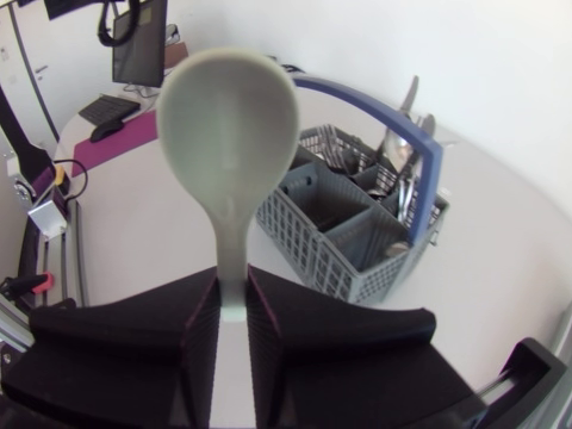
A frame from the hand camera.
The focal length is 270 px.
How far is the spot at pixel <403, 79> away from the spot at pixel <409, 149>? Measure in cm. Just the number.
56.2
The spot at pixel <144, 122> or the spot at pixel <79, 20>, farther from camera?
spot at pixel <79, 20>
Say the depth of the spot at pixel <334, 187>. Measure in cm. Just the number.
31.6
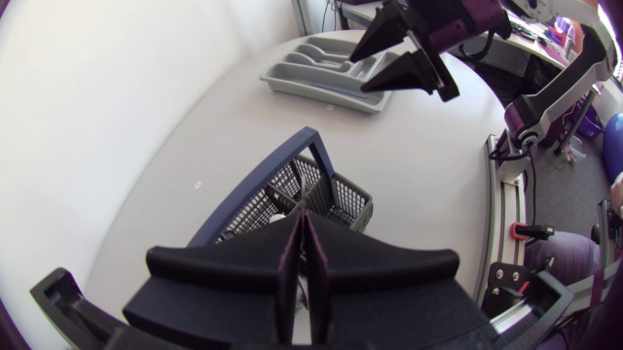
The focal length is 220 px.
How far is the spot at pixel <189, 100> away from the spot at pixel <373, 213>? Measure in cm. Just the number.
70.3
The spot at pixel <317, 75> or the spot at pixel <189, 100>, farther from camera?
spot at pixel <189, 100>
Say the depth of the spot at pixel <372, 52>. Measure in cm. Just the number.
25.0
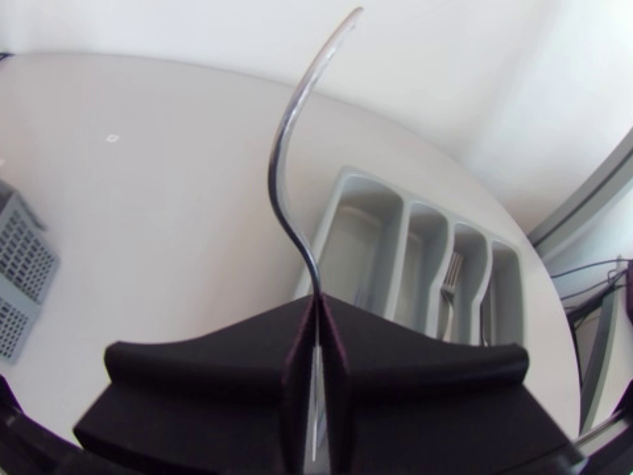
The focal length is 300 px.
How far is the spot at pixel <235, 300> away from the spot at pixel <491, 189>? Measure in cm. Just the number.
69.7
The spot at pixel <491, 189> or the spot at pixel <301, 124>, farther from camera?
spot at pixel <491, 189>
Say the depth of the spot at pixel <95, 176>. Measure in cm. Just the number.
31.6
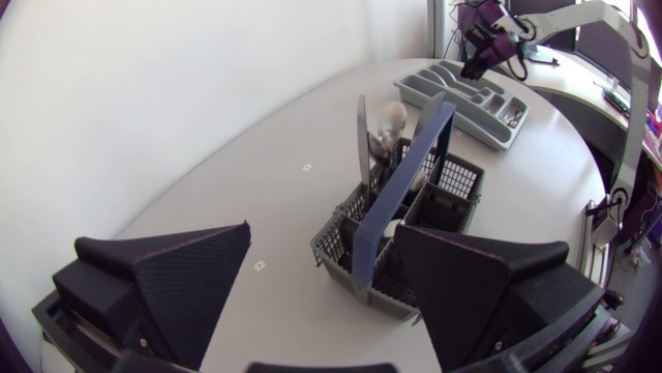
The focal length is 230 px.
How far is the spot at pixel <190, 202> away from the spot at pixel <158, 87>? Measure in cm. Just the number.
29.6
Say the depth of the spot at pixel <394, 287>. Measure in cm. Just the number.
29.9
